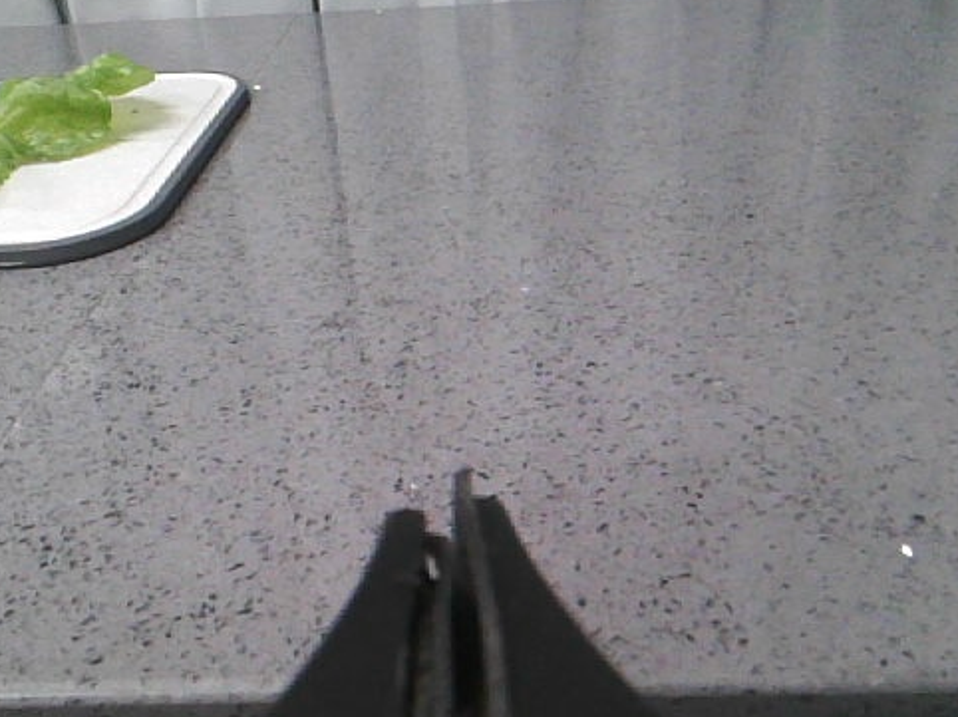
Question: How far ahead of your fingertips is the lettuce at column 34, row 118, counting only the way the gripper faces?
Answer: Approximately 36.9 centimeters.

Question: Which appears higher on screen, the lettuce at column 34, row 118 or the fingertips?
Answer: In the camera image, the lettuce at column 34, row 118 appears higher than the fingertips.

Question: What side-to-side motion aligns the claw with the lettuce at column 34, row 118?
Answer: It's 19.2 centimeters to the left.

